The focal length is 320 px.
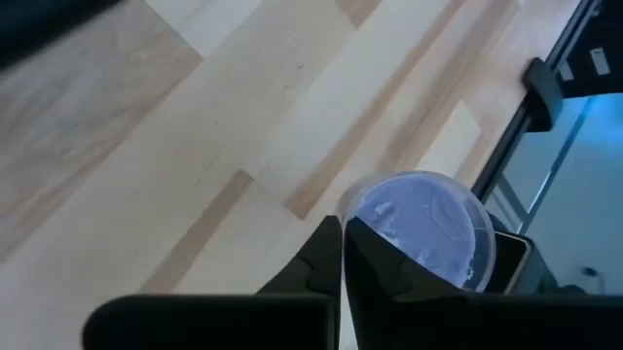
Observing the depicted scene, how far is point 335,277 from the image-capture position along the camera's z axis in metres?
0.065

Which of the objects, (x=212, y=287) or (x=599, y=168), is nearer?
(x=212, y=287)

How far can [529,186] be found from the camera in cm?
181.6

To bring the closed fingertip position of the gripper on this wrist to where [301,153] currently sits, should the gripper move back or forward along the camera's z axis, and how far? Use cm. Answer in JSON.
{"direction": "forward", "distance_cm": 5.2}

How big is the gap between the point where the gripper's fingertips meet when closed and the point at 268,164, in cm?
6.0

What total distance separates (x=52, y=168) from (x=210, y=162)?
5.6 cm

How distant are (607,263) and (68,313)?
10.411 feet

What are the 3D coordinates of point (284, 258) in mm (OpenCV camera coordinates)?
(-15, 40, 160)

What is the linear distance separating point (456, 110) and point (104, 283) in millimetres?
222

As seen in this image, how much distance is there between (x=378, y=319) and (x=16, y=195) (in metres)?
0.127

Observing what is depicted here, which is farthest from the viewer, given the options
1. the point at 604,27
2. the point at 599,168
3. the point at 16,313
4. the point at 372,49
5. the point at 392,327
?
the point at 599,168

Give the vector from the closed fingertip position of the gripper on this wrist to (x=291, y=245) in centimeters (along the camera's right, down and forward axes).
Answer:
(-2.1, 1.5, 5.2)

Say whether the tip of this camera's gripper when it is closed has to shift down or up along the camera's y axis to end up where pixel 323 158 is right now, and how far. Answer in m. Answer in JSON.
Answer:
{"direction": "up", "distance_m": 0.029}

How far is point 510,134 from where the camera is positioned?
250 millimetres

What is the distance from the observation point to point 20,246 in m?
0.110

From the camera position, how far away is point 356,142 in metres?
0.177

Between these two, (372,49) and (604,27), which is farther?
(604,27)

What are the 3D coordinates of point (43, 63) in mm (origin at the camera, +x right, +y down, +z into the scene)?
(-95, -41, 110)

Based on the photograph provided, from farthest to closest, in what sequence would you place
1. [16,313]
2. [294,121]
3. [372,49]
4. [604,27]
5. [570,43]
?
[604,27] → [570,43] → [372,49] → [294,121] → [16,313]

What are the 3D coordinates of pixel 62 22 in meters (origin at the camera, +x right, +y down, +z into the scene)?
(-0.090, -0.056, 0.112)

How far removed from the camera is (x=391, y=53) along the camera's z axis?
0.609 ft

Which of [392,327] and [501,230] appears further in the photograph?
[501,230]

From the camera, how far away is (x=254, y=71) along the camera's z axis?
147 mm

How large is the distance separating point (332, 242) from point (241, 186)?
77 millimetres

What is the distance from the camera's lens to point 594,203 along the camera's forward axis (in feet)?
7.031

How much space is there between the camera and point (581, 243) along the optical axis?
2095 millimetres

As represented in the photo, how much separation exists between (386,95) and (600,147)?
8.953 ft
